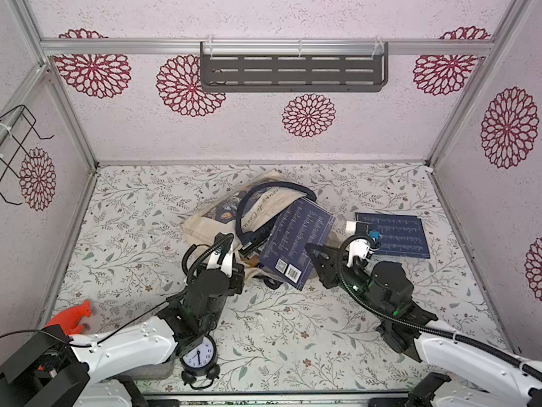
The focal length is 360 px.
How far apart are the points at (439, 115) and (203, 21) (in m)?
0.781
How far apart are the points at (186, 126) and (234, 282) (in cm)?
60.6
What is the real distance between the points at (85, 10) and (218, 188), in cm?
59.9
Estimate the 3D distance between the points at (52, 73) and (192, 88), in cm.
38.0
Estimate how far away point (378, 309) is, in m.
0.665
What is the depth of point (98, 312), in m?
0.908
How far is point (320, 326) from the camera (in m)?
0.884
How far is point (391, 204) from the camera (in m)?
1.129
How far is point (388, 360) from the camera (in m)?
0.835
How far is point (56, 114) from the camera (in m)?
1.070
